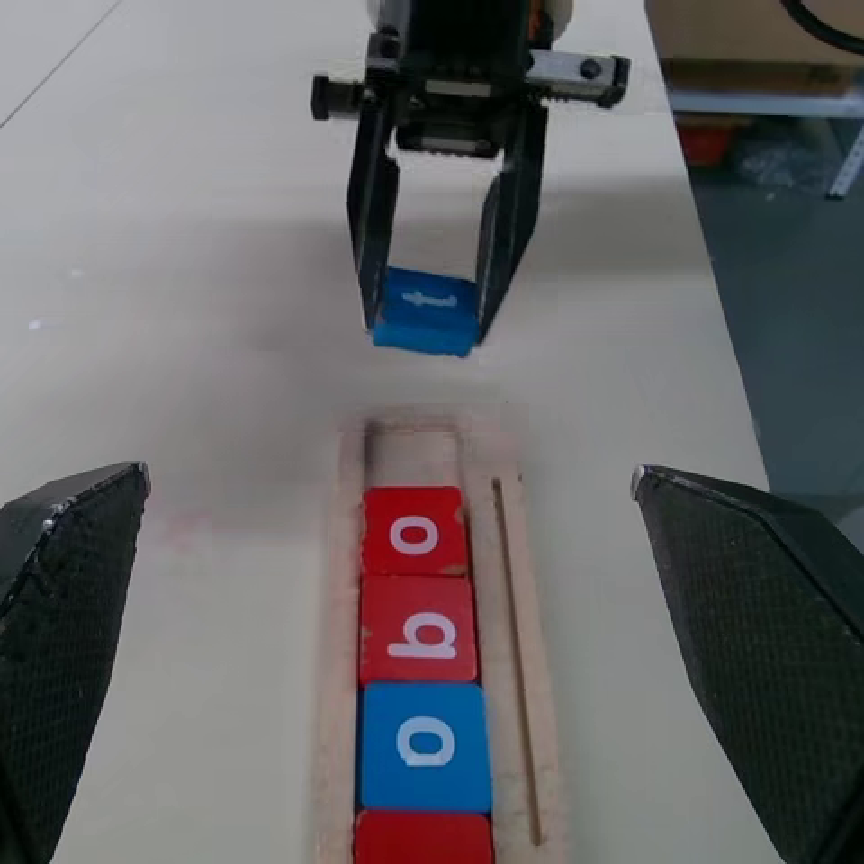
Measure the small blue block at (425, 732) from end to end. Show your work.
Actual span ≈ 2.9 cm
Endpoints: (425, 684), (425, 810)
Apparent span = 810 − 684 = 126 px
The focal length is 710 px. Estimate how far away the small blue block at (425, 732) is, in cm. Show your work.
Depth = focal length × actual span / apparent span = 710 × 2.9 / 126 = 16.3 cm
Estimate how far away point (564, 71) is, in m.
0.20
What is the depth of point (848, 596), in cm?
6.4
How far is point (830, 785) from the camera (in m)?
0.06
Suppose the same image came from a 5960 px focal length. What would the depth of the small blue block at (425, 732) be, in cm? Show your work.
Depth = focal length × actual span / apparent span = 5960 × 2.9 / 126 = 137.2 cm
